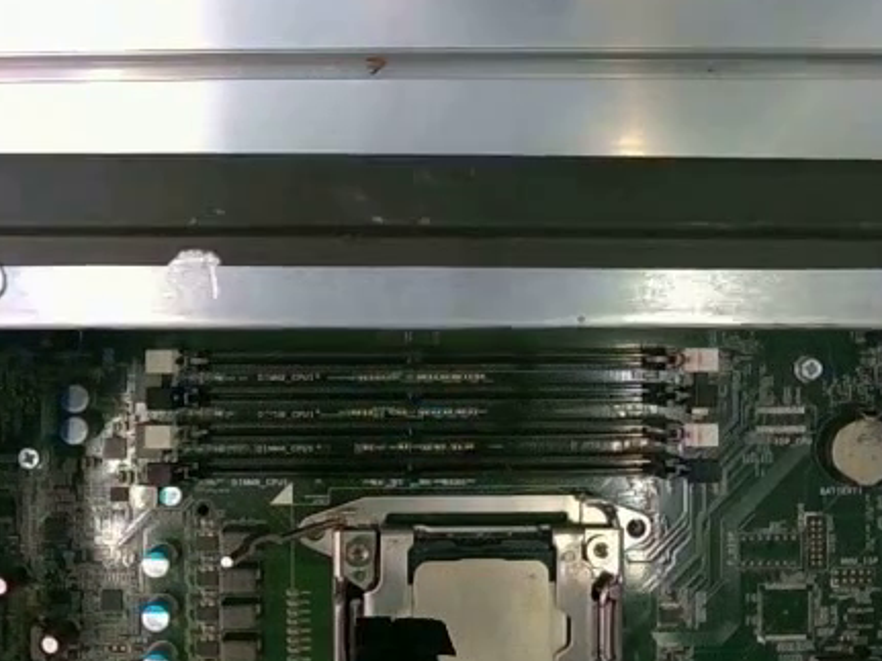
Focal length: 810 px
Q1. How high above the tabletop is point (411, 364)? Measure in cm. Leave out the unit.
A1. 3.5

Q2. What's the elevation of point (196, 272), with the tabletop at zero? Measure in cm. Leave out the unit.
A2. 18.4

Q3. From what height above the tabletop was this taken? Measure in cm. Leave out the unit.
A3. 27.3

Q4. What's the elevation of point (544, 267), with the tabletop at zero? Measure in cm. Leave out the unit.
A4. 18.4

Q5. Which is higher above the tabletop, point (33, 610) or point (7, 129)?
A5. point (33, 610)

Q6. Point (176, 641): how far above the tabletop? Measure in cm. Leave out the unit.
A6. 3.8

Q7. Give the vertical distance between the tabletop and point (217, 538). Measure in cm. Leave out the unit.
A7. 3.7

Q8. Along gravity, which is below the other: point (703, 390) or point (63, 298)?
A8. point (703, 390)

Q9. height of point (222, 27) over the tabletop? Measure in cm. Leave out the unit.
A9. 0.0

